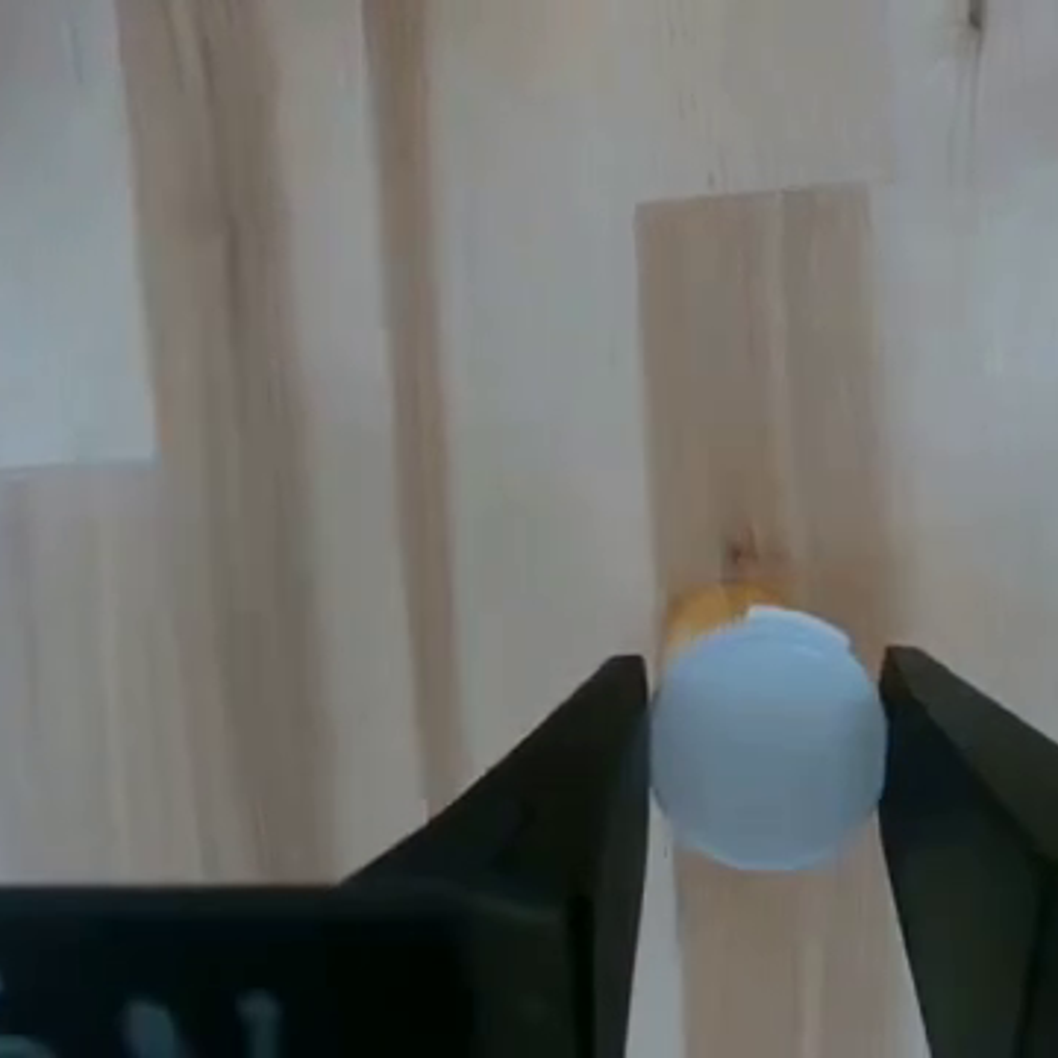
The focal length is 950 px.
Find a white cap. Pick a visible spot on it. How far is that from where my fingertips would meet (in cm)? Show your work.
Where the fingertips would meet: at (750, 697), depth ≈ 10.9 cm
White cap: at (771, 715), depth ≈ 9.8 cm
Forward = object depth - fingertip depth = 9.8 - 10.9 = -1.1 cm
Right of the fingertips ≈ 0.1 cm
Down from the fingertips ≈ 0.0 cm
Straight-line distance = √(forward² + right² + down²) = √((-1.1)² + 0.1² + 0.0²) = 1.1 cm
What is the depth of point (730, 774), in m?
0.099
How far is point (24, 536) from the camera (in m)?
0.173
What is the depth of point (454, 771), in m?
0.169
